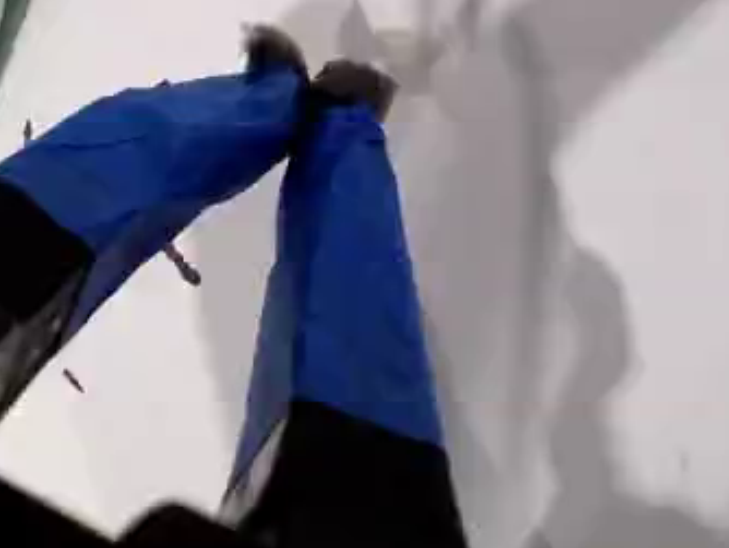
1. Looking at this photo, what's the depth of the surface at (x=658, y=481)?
17.6 cm
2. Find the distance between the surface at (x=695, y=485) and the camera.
17.4 cm
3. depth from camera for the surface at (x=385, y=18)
18.0 cm
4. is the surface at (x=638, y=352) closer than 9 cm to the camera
no
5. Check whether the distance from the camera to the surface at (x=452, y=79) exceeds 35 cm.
no
